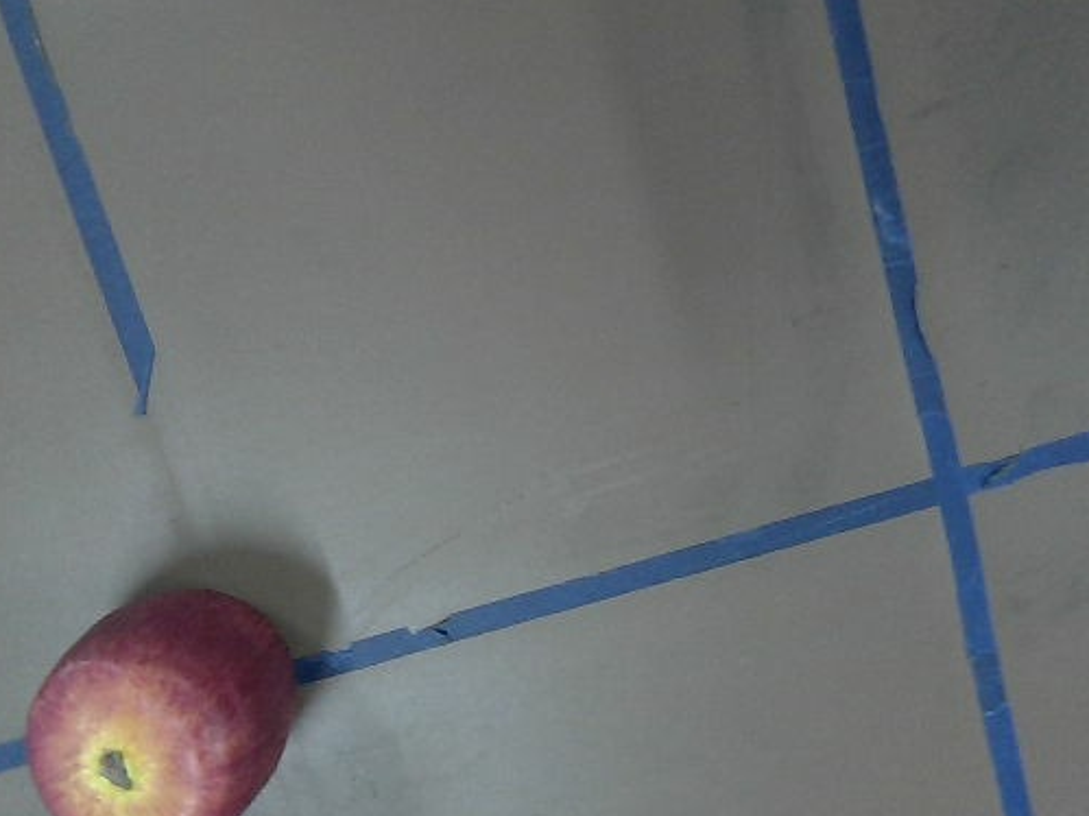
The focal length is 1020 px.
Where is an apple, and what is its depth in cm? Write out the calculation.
Location: (160, 725)
Opposite edges: (70, 650), (259, 791)
Apparent span = sqrt((259 - 70)^2 + (791 - 650)^2) = 236 px
Actual span ≈ 6.8 cm
Distance from the camera = focal length * actual span / apparent span = 1020 * 6.8 / 236 = 29.4 cm
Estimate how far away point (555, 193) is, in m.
0.317
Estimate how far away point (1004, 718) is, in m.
0.359
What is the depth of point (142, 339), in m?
0.326
